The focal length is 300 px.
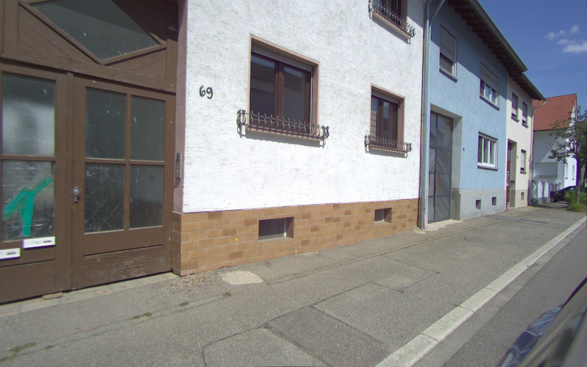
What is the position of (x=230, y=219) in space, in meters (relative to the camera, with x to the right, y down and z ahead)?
(-0.88, 0.56, 4.48)

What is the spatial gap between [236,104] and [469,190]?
10160 millimetres

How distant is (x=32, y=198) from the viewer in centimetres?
323

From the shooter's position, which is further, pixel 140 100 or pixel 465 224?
pixel 465 224

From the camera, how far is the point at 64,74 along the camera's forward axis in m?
3.36

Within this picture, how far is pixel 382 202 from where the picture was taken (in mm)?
7236

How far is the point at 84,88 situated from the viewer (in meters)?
3.48

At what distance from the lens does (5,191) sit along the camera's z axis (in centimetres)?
305

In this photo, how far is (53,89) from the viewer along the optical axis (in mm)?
3330

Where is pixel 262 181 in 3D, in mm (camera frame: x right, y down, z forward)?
(-429, 20, 4871)

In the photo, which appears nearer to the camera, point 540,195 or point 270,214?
point 270,214

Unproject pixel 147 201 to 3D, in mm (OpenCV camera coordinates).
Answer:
(-1874, 276, 3995)

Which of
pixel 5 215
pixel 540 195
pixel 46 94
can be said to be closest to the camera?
pixel 5 215

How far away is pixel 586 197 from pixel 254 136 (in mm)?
23767

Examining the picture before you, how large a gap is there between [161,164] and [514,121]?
18.1 metres

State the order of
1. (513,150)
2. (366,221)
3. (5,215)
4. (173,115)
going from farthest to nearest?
(513,150) → (366,221) → (173,115) → (5,215)

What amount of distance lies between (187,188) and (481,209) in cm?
1215

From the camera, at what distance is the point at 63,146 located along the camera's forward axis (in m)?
3.36

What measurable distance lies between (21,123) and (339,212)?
4.99 metres

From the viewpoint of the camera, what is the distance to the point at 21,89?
10.2 feet

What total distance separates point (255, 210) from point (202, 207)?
2.89 feet

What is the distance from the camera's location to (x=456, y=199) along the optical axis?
35.6ft

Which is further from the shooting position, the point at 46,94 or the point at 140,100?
the point at 140,100
